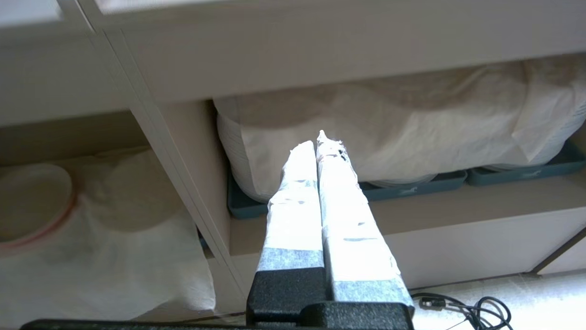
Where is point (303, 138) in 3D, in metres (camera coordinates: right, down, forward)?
(0.019, -0.044, 0.509)

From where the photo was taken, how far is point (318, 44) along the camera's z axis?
0.29m

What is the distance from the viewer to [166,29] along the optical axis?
0.26 meters

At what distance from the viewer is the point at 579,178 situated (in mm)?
681

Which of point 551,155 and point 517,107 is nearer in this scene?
point 517,107

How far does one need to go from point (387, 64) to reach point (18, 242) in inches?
28.43

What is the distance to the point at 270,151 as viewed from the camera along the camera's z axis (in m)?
0.53

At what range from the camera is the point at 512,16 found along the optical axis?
0.30 meters

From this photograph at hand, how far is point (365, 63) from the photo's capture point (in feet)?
1.04

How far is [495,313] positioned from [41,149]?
1.28 m

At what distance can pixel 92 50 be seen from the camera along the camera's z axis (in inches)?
10.61

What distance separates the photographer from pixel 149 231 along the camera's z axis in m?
0.57

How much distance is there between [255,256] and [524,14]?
54.4 centimetres

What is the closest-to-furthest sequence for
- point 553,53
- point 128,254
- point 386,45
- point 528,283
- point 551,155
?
point 386,45 → point 553,53 → point 128,254 → point 551,155 → point 528,283

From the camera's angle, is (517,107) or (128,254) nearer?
(517,107)

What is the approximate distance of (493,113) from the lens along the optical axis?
525 millimetres

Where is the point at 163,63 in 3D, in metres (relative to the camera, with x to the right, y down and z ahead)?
(-0.124, -0.097, 0.289)

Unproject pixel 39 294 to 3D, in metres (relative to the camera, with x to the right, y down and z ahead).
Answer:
(-0.500, 0.255, 0.589)

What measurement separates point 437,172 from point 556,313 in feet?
2.04

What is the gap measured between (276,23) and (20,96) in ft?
0.86

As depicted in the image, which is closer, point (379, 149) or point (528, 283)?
point (379, 149)

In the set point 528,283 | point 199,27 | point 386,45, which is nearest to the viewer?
point 199,27

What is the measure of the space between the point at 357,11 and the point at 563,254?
958 millimetres
